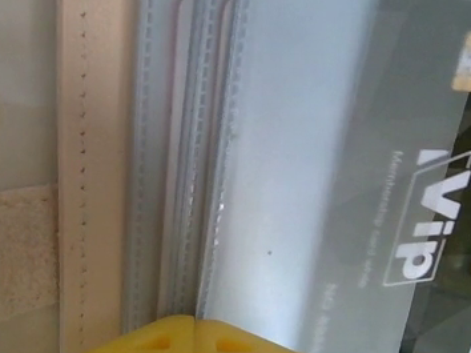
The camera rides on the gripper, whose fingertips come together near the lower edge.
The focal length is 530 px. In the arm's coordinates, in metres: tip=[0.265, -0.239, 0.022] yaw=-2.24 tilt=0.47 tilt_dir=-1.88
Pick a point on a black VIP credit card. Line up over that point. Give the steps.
Black VIP credit card: pixel (462, 76)
Spot straight below the gripper: (172, 315)
Error right in the image: about 0.052 m
Error up in the image: about 0.047 m
Image right, in the arm's axes = (cos(yaw), sin(yaw)) = (cos(-2.24), sin(-2.24)) = (-0.620, -0.784)
Image up, in the arm's axes = (-sin(yaw), cos(yaw)) = (0.784, -0.620)
Move = error right * image right + error up * image up = 0.052 * (-0.620, -0.784) + 0.047 * (0.784, -0.620) = (0.005, -0.070) m
Goal = tip + move = (0.265, -0.239) + (0.005, -0.070) = (0.270, -0.309) m
Distance to move = sqrt(0.005^2 + (-0.070)^2) = 0.070 m
Lined up before the move (within 0.02 m)? 0.070 >= 0.02, so no
